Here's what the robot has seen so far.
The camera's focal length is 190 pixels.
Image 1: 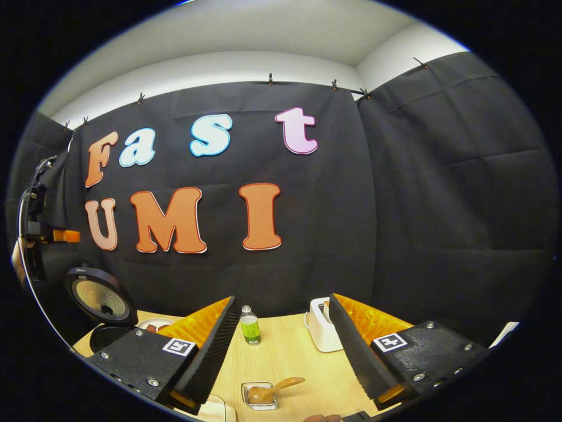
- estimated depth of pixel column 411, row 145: 598 mm
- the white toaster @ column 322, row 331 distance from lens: 423 mm
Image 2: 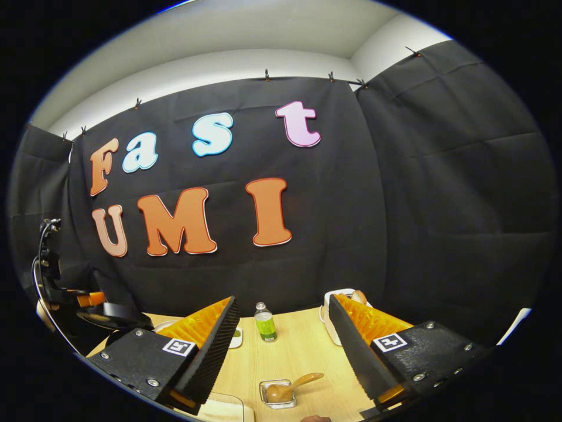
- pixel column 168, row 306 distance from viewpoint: 699 mm
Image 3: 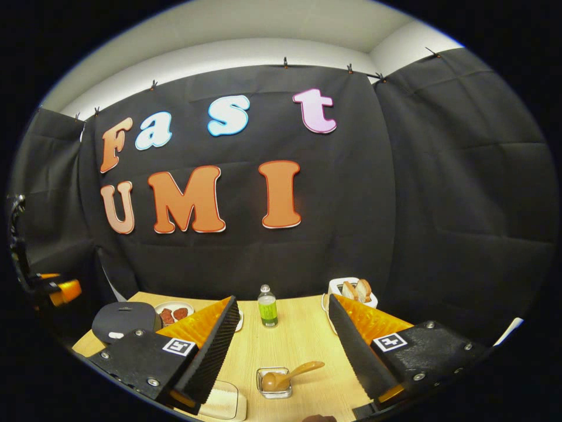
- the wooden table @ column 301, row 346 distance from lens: 426 mm
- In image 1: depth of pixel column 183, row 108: 683 mm
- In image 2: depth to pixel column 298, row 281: 772 mm
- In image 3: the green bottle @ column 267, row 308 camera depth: 522 mm
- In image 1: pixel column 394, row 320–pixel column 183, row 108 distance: 1032 mm
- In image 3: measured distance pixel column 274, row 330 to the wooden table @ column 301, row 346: 128 mm
